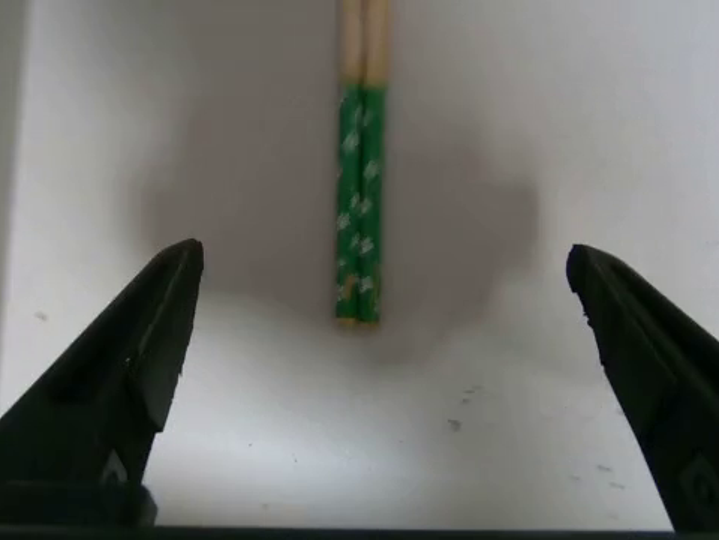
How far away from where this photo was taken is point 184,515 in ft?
0.556

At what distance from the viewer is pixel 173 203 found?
150mm

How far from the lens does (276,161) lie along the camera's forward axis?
148 millimetres

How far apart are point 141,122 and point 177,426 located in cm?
9.9

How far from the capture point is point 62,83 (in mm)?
142

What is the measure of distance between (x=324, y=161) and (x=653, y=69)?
0.102 m

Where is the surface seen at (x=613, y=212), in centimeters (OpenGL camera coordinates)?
(8.0, 1.8, -15.3)

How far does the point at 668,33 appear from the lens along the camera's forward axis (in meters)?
0.143

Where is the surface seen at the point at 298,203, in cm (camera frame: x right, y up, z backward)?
(-1.9, 2.1, -15.1)

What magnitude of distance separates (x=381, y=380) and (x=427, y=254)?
0.045 metres

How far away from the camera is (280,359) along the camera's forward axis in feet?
0.525

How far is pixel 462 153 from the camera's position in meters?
0.149

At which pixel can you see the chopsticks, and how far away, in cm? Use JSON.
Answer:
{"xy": [358, 179], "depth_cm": 14.9}

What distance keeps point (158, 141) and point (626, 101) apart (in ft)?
0.468

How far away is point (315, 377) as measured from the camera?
16.2cm
